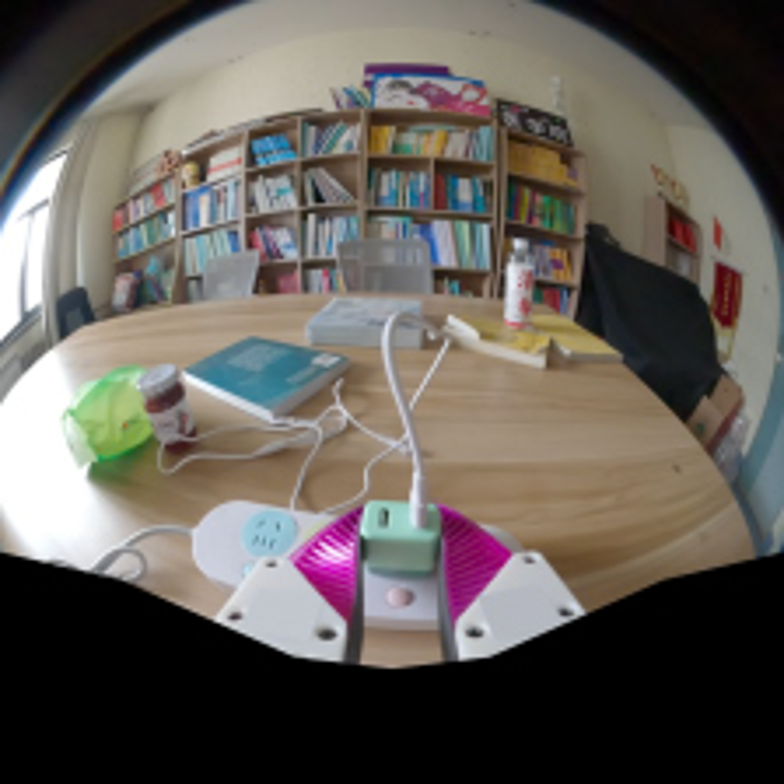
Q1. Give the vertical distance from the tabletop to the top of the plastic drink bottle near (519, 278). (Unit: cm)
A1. roughly 19.8 cm

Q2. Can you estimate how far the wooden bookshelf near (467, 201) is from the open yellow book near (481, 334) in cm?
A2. roughly 148.2 cm

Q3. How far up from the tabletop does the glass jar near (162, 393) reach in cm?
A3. roughly 9.2 cm

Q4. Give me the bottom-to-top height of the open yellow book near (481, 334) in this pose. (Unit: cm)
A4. roughly 3.9 cm

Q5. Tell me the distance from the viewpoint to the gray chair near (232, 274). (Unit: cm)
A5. roughly 166.3 cm

